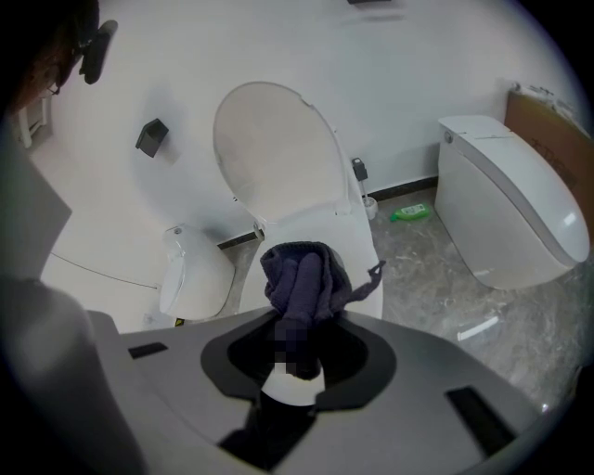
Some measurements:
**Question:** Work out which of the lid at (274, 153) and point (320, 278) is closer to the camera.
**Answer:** point (320, 278)

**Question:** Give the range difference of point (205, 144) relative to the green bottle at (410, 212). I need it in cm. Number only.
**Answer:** -11.0

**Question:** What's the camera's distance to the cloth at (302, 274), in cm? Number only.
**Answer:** 9.5

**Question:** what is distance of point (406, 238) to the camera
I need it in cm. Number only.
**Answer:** 65.4

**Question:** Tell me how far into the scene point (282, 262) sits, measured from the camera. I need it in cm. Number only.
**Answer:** 10.4

